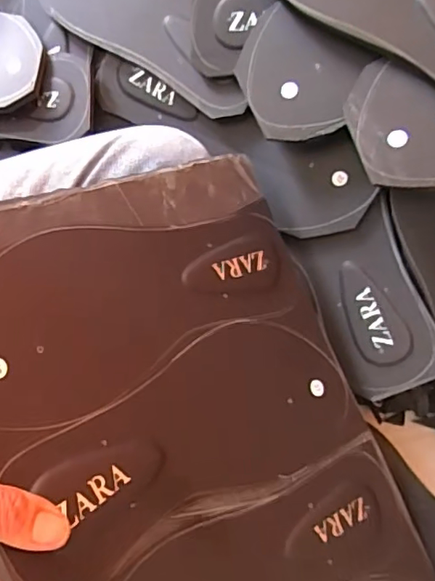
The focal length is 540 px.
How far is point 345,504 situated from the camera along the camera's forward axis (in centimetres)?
36.2

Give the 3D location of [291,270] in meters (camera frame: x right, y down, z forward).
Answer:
(0.050, -0.015, 0.393)

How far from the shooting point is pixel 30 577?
22.9 cm

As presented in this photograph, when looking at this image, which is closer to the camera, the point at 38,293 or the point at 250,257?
the point at 38,293

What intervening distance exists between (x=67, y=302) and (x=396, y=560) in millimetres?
272

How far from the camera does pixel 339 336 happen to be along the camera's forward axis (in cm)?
43.2

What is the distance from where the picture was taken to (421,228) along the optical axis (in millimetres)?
411

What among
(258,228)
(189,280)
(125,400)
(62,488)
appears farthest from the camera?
(258,228)

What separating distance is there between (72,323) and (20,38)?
30.0cm

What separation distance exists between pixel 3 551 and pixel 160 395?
0.12 meters

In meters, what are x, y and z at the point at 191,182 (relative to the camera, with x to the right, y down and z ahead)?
(-0.020, -0.072, 0.359)

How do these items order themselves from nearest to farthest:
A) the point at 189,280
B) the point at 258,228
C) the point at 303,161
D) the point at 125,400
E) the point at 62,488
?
1. the point at 62,488
2. the point at 125,400
3. the point at 189,280
4. the point at 258,228
5. the point at 303,161

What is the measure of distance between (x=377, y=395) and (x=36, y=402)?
262 millimetres

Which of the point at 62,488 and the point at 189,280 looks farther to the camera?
the point at 189,280

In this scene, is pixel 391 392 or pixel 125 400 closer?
pixel 125 400

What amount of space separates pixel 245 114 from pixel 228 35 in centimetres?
5.9

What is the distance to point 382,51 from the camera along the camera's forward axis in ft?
1.17

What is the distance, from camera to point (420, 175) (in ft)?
1.16

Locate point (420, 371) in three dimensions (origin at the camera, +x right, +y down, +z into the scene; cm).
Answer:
(14.2, 5.8, 40.9)

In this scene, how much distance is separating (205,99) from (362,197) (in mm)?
143

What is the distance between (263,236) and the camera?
0.38 meters

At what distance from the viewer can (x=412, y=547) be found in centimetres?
37.9

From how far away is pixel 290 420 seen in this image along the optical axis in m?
0.36
